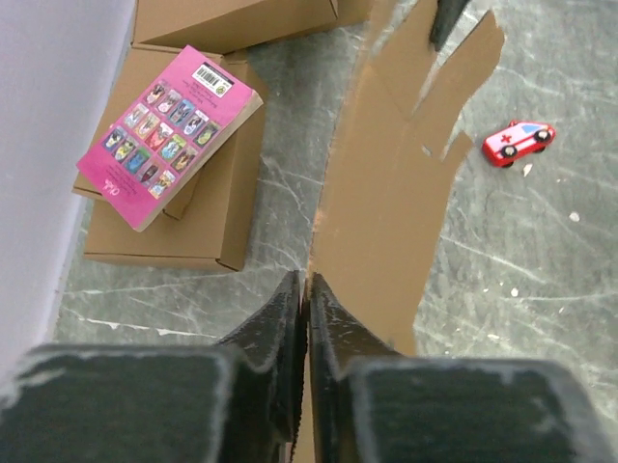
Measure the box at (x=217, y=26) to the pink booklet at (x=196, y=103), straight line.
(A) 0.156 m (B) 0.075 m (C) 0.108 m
C
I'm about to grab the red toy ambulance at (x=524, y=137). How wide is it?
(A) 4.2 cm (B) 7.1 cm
A
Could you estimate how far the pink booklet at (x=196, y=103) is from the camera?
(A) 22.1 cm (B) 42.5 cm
B
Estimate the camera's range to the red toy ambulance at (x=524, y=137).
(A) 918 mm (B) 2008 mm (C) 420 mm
C
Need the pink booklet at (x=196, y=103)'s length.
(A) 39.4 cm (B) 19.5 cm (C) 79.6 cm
B
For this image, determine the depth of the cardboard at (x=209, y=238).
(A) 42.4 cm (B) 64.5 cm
A
